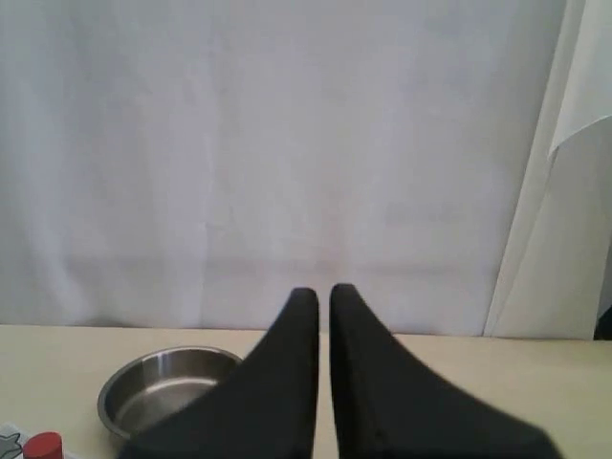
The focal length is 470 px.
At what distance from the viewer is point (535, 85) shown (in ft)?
2.242

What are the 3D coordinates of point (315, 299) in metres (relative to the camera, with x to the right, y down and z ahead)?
(0.002, 0.020, 0.106)

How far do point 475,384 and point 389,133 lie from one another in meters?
0.381

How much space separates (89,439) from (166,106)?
0.440 meters

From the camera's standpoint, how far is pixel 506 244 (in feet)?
2.468

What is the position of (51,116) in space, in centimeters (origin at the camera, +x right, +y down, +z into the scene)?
(-36.9, -13.7, 69.2)

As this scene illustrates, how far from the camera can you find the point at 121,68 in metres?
0.671

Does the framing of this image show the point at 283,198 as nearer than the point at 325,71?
No

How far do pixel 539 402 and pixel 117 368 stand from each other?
1.933ft

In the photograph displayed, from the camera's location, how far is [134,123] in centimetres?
69.5

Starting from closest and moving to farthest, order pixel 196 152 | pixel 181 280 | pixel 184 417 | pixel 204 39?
pixel 184 417 < pixel 204 39 < pixel 196 152 < pixel 181 280

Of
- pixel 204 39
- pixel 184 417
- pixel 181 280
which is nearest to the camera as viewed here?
pixel 184 417

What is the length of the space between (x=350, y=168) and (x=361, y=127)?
2.51 inches

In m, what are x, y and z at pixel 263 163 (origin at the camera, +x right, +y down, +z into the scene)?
(-0.063, -0.071, 0.713)

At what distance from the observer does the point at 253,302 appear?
785 mm

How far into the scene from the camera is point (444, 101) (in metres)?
0.688

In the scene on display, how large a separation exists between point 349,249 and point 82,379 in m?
0.425

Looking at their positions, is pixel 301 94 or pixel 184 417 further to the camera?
pixel 301 94

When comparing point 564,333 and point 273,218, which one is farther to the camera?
point 564,333

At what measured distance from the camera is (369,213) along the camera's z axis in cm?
73.7

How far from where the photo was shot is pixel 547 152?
0.704 meters

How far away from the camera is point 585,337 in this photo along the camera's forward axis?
31.52 inches

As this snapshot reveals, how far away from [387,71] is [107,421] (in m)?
0.563
